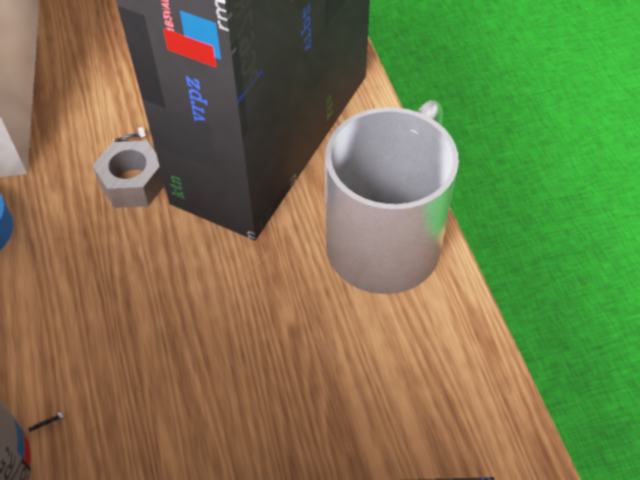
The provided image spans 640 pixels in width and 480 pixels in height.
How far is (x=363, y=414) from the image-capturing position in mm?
451

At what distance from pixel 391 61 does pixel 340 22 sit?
1.334 meters

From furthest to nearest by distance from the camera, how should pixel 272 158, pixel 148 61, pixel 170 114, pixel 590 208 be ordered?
1. pixel 590 208
2. pixel 272 158
3. pixel 170 114
4. pixel 148 61

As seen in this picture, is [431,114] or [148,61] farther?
[431,114]

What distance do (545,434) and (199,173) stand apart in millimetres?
243

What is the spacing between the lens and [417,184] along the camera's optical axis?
506 mm

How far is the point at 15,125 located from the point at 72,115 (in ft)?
0.168

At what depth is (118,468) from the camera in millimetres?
435

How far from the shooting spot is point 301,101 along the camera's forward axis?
19.57 inches

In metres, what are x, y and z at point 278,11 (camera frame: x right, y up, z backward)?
(-0.021, 0.116, -0.419)

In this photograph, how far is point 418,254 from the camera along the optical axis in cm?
46.7

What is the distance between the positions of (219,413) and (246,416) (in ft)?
0.049

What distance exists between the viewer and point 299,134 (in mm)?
516

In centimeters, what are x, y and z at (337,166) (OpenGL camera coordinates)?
(1.0, 4.2, -47.6)

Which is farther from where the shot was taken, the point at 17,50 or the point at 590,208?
the point at 590,208

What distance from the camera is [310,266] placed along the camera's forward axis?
1.661ft

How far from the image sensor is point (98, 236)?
0.520 m
